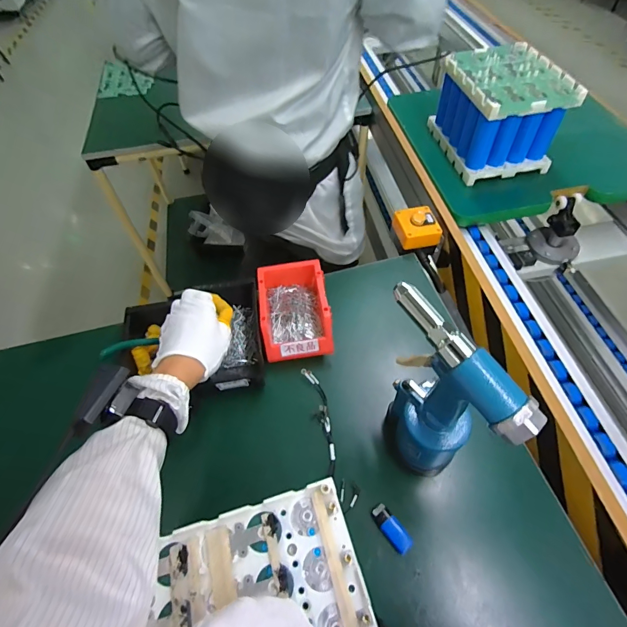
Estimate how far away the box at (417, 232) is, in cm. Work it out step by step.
Endpoints: (391, 229), (442, 229)
Real size ~ 10.1 cm
Size in the image = 442 - 391 = 51 px
Focal length ~ 380 px
Distance = focal length * real size / size in the image = 380 * 10.1 / 51 = 75.3 cm
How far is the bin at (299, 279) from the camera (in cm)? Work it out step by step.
Endpoints: (286, 263), (299, 359)
Real size ~ 16.3 cm
Size in the image = sqrt((299 - 286)**2 + (359 - 263)**2) = 97 px
Distance = focal length * real size / size in the image = 380 * 16.3 / 97 = 63.9 cm
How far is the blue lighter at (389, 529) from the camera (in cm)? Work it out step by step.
Endpoints: (374, 507), (408, 550)
Real size ~ 6.9 cm
Size in the image = sqrt((408 - 374)**2 + (550 - 507)**2) = 55 px
Distance = focal length * real size / size in the image = 380 * 6.9 / 55 = 47.7 cm
